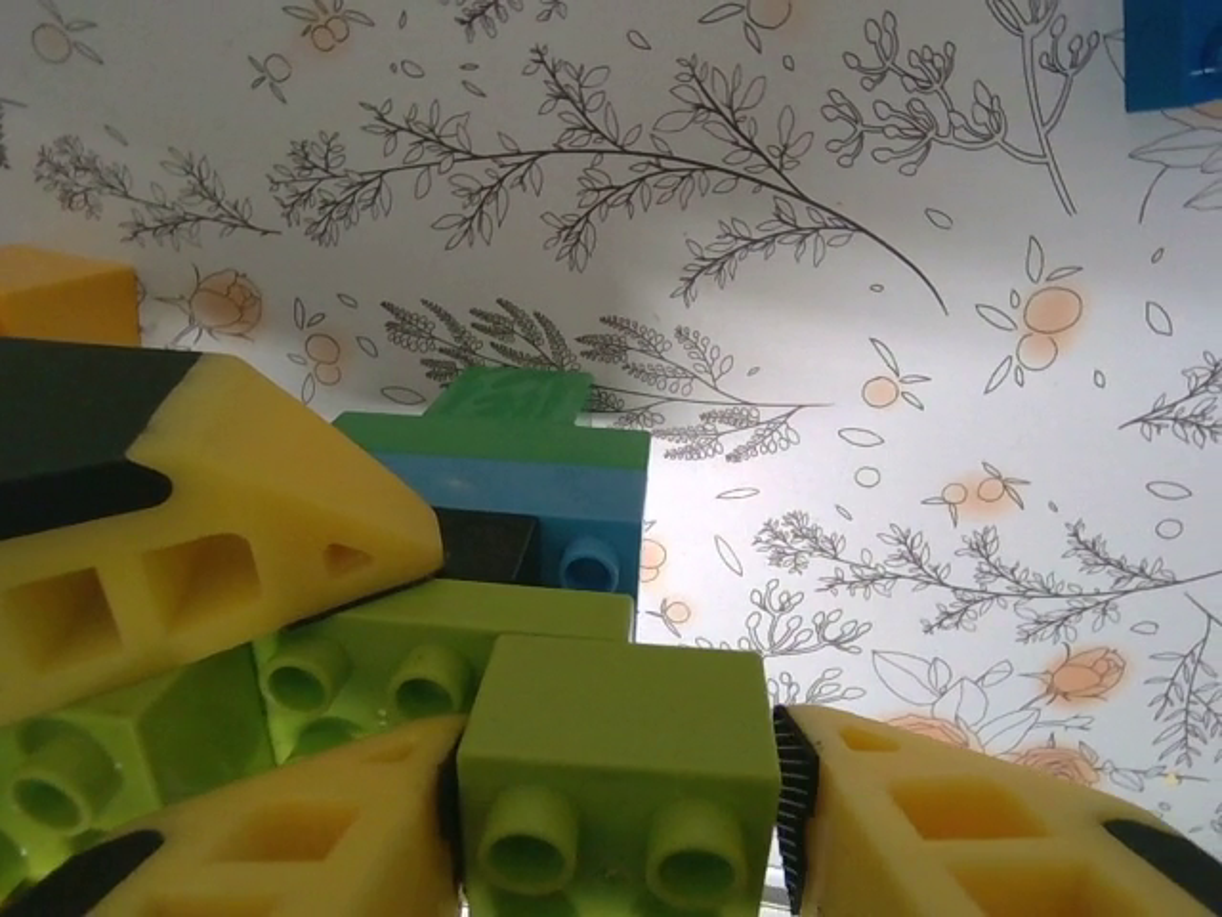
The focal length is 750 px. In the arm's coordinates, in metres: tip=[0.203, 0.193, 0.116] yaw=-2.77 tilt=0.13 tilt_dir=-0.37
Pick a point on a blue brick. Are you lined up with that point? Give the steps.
Blue brick: pixel (1173, 37)
Spot straight below the gripper: (626, 742)
Offset right in the image: about 0.097 m
Offset up in the image: about 0.090 m
Image right, in the arm's axes = (cos(yaw), sin(yaw)) = (cos(-2.77), sin(-2.77)) = (-0.932, -0.363)
Image up, in the arm's axes = (-sin(yaw), cos(yaw)) = (0.363, -0.932)
Move = offset right * image right + offset up * image up = 0.097 * (-0.932, -0.363) + 0.090 * (0.363, -0.932) = (-0.058, -0.119) m
New position = tip + move = (0.203, 0.193) + (-0.058, -0.119) = (0.145, 0.074) m
Distance to move = sqrt((-0.058)^2 + (-0.119)^2) = 0.132 m
Lined up (within 0.02 m)? 0.132 >= 0.02, so no
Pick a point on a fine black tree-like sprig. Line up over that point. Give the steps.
Fine black tree-like sprig: pixel (634, 172)
Spot straight below the gripper: (626, 742)
Offset right in the image: about -0.005 m
Offset up in the image: about 0.068 m
Image right, in the arm's axes = (cos(yaw), sin(yaw)) = (cos(-2.77), sin(-2.77)) = (-0.932, -0.363)
Image up, in the arm's axes = (-sin(yaw), cos(yaw)) = (0.363, -0.932)
Move = offset right * image right + offset up * image up = -0.005 * (-0.932, -0.363) + 0.068 * (0.363, -0.932) = (0.029, -0.062) m
New position = tip + move = (0.203, 0.193) + (0.029, -0.062) = (0.232, 0.131) m
Distance to move = sqrt(0.029^2 + (-0.062)^2) = 0.068 m
Lined up before the move (within 0.02 m)? 0.068 >= 0.02, so no
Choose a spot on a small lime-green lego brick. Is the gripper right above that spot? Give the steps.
Small lime-green lego brick: pixel (401, 658)
Spot straight below the gripper: (626, 742)
Offset right in the image: about -0.028 m
Offset up in the image: about 0.012 m
Image right, in the arm's axes = (cos(yaw), sin(yaw)) = (cos(-2.77), sin(-2.77)) = (-0.932, -0.363)
Image up, in the arm's axes = (-sin(yaw), cos(yaw)) = (0.363, -0.932)
Move = offset right * image right + offset up * image up = -0.028 * (-0.932, -0.363) + 0.012 * (0.363, -0.932) = (0.030, -0.001) m
New position = tip + move = (0.203, 0.193) + (0.030, -0.001) = (0.233, 0.192) m
Distance to move = sqrt(0.030^2 + (-0.001)^2) = 0.030 m
Lined up (within 0.02 m)? 0.030 >= 0.02, so no
